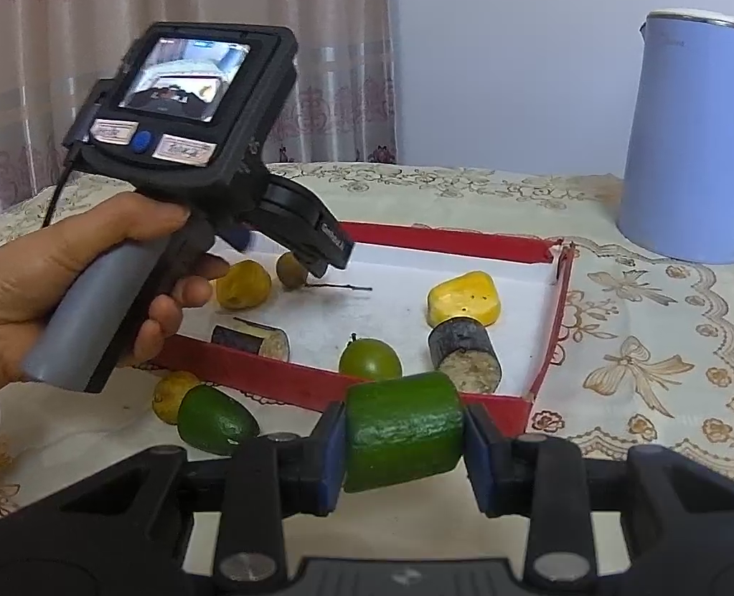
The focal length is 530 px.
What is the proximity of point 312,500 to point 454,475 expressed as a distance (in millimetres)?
166

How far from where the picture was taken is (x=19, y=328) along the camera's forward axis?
0.20m

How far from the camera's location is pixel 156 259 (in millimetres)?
233

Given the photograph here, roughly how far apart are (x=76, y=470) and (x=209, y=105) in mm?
199

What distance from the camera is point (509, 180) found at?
66.5 cm

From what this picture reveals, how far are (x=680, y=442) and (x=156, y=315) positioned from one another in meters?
0.27

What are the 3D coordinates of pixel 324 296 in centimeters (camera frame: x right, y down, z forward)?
(-3.2, -0.1, 40.2)

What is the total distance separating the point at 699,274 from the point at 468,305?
23.2 cm

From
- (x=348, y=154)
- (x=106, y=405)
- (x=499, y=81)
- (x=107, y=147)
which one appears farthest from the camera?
(x=348, y=154)

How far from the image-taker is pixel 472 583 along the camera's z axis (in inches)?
2.15

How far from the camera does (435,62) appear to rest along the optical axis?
4.315 ft

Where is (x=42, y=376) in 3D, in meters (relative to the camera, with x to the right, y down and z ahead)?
(-0.135, 0.033, 0.191)

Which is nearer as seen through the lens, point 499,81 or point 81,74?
point 81,74

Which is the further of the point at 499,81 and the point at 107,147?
the point at 499,81

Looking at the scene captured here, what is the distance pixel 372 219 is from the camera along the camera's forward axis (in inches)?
21.78

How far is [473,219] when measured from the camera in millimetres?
538

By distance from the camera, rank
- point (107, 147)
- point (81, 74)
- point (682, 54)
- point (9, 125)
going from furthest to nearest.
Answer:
point (81, 74) > point (9, 125) > point (682, 54) > point (107, 147)

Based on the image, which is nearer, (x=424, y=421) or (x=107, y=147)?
(x=424, y=421)

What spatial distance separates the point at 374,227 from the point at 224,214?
20.1 centimetres

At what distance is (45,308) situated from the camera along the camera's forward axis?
0.678 ft

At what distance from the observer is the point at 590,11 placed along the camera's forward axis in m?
0.99

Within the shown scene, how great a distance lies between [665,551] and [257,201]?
0.24 metres

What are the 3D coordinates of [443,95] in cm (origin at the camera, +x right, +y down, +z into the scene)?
(19.7, -54.0, 134.3)
